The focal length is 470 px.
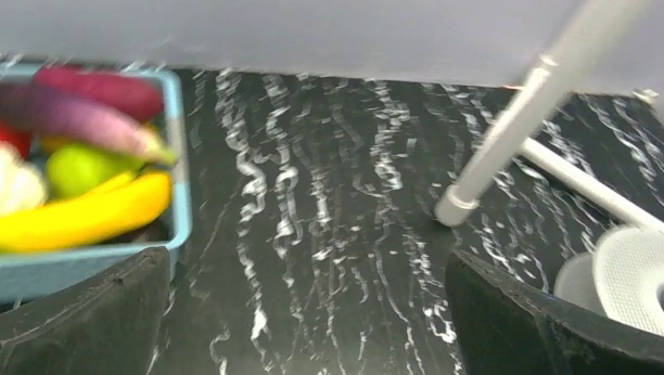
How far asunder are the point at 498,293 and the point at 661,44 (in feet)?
2.877

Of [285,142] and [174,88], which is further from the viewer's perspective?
[285,142]

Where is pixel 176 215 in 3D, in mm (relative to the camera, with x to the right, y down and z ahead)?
(-129, 23, 382)

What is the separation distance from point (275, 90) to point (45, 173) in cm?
30.1

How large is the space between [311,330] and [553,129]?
51.3 centimetres

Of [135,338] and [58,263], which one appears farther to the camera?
[58,263]

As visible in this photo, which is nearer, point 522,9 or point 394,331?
point 394,331

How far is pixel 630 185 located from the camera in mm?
694

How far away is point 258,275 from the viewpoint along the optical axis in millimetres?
459

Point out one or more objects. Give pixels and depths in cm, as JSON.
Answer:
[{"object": "purple eggplant", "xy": [62, 114], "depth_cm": 38.7}, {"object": "yellow banana", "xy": [67, 220], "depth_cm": 34.1}]

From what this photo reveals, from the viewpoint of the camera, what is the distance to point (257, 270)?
462mm

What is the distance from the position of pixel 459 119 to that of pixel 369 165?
0.184m

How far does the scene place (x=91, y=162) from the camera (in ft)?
1.328

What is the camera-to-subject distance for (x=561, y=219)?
0.615 meters

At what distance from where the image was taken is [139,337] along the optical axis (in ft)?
0.405

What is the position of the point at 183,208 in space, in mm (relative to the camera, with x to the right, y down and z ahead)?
(-124, 18, 388)

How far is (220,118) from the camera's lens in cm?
57.7

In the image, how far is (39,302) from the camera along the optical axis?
94mm
